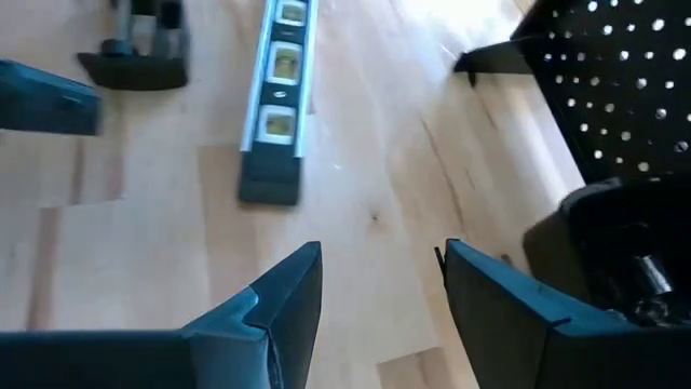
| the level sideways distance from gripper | Left 6.8 cm. |
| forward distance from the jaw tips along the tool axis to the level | 16.0 cm. |
